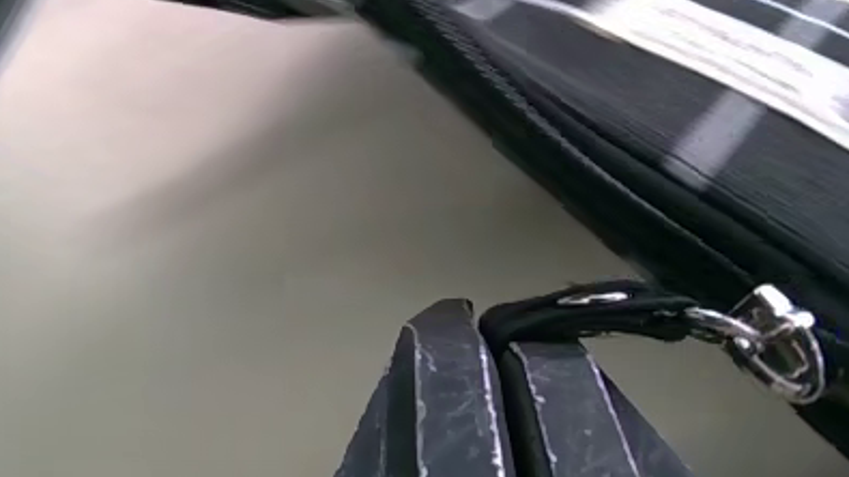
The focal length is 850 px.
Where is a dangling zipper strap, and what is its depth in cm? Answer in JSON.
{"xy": [770, 338], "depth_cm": 8.4}
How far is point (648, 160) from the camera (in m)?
0.100
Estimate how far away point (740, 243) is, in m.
0.093
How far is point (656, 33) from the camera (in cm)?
13.5
